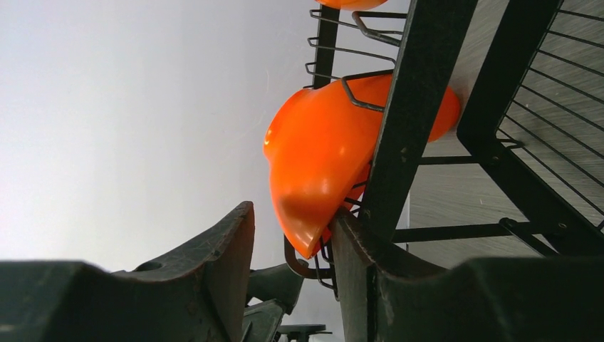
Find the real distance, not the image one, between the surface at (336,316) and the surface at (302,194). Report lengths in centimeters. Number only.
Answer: 68.5
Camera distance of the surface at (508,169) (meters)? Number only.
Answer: 0.309
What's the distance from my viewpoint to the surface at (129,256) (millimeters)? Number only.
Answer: 670
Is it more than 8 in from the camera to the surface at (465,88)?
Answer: yes
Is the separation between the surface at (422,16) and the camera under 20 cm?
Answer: yes
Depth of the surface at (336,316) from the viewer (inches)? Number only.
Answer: 28.8
